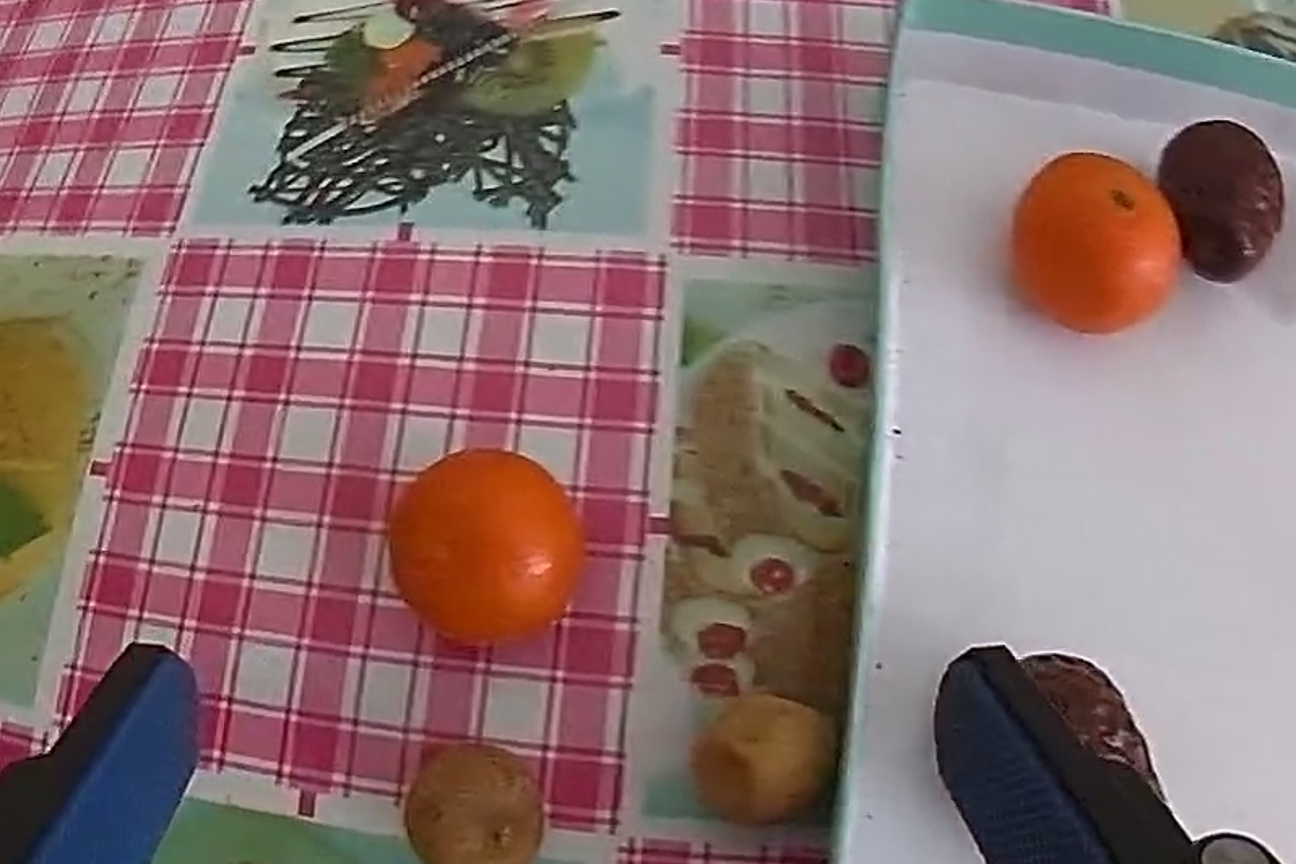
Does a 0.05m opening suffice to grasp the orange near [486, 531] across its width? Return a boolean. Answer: True
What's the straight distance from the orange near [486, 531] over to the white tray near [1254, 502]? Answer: 0.163m
